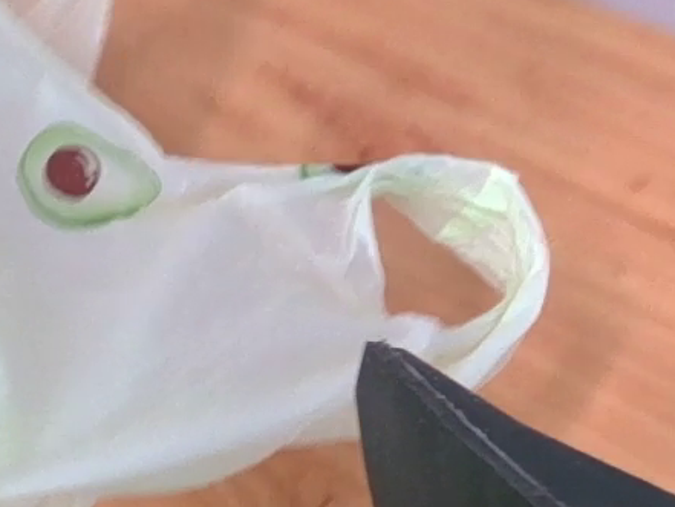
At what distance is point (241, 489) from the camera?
49.9cm

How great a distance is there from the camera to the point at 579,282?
542 mm

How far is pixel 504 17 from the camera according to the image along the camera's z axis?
618mm

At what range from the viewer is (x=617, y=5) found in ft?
2.01

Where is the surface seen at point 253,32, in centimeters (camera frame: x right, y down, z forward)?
(-5.5, -13.9, 62.3)

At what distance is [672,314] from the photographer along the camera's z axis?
53.4 centimetres

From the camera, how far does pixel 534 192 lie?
567 millimetres

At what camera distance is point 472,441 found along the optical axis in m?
0.10

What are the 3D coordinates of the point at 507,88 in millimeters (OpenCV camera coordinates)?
(93, -95, 597)

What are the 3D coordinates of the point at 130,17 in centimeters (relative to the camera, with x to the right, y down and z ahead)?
(-13.5, -15.5, 63.4)

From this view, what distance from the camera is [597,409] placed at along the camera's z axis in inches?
20.20

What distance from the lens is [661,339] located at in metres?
0.53
